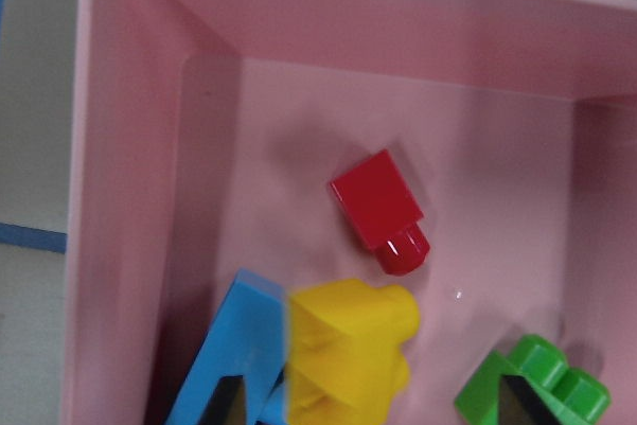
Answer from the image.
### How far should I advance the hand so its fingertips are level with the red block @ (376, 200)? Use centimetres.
8.0 cm

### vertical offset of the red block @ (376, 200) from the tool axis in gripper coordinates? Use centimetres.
Up: 5.4 cm

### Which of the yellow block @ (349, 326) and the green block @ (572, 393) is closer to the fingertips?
The yellow block

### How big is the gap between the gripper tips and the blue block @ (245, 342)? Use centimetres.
9.0 cm

